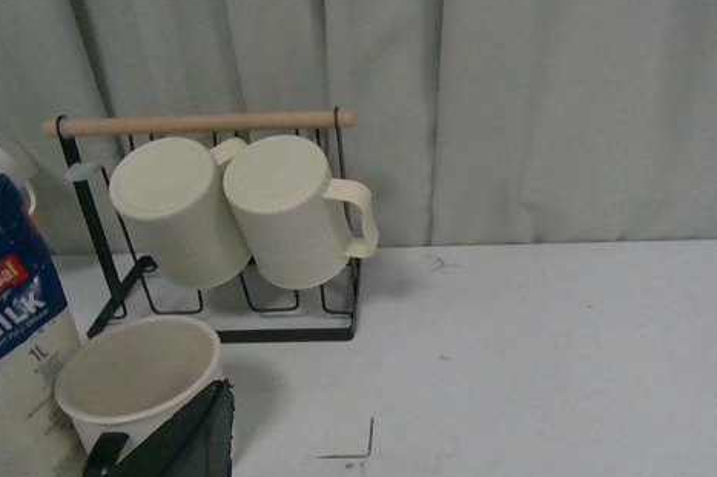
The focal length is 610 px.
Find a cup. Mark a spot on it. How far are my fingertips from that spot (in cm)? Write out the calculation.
Where the fingertips would meet: pixel (455, 383), depth ≈ 10.0 cm
Cup: pixel (286, 197), depth ≈ 41.7 cm
Ahead = object depth − fingertip depth = 41.7 − 10.0 = 31.7 cm
Right of the fingertips ≈ -9.0 cm
Down from the fingertips ≈ -5.6 cm
Distance = √(ahead² + right² + down²) = √(31.7² + (-9.0)² + (-5.6)²) = 33.4 cm
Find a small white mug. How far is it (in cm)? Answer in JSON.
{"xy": [135, 373], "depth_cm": 41.3}
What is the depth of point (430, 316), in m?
0.539
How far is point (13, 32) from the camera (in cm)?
49.9
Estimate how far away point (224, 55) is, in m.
0.515
